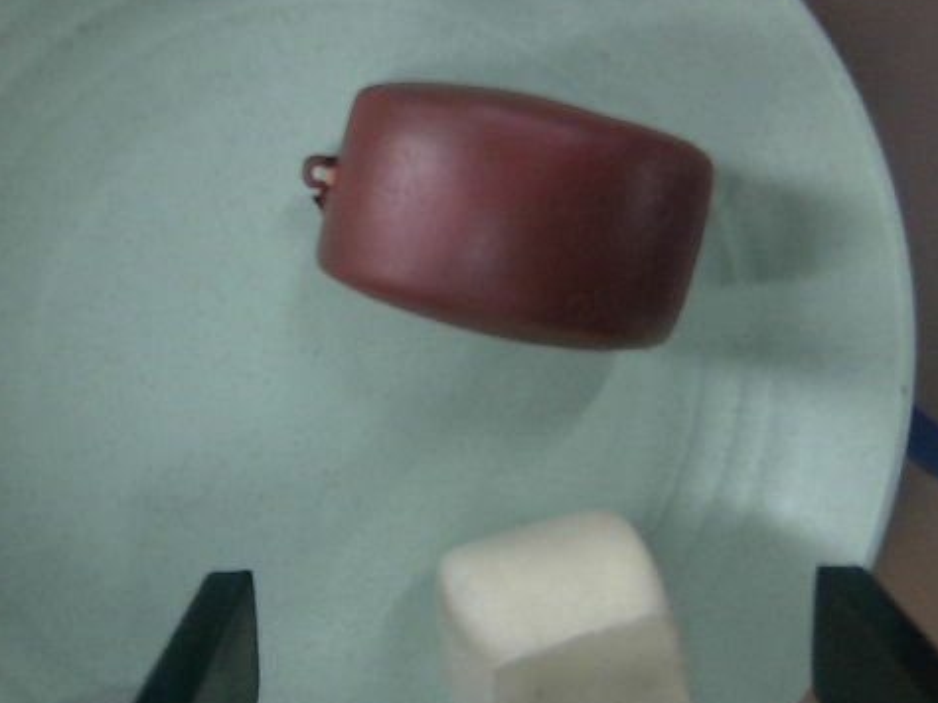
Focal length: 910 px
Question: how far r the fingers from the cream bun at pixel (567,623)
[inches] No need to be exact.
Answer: 1

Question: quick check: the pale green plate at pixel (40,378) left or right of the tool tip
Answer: left

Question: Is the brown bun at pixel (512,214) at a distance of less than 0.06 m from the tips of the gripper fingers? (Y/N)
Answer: N

